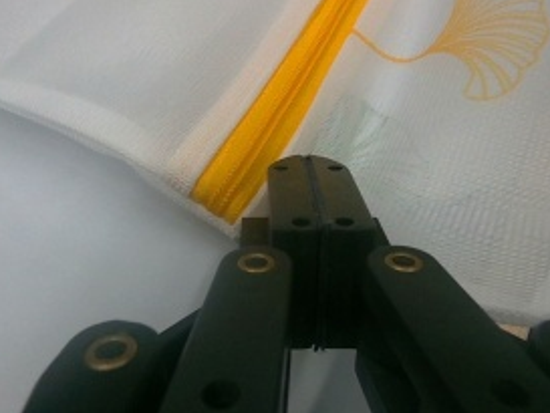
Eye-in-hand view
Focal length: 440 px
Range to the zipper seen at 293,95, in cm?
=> About 12.1 cm.
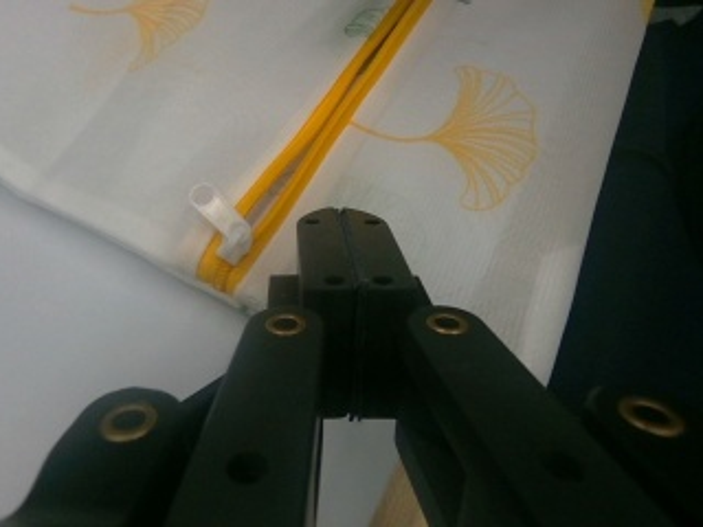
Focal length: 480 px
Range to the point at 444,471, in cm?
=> About 6.5 cm.
